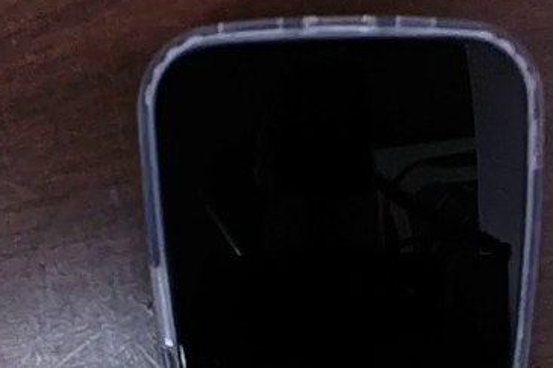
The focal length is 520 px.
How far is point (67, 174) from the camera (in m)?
0.099
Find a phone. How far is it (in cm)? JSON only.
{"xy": [344, 165], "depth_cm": 9.6}
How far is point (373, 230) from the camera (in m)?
0.100
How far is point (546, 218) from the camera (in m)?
0.106
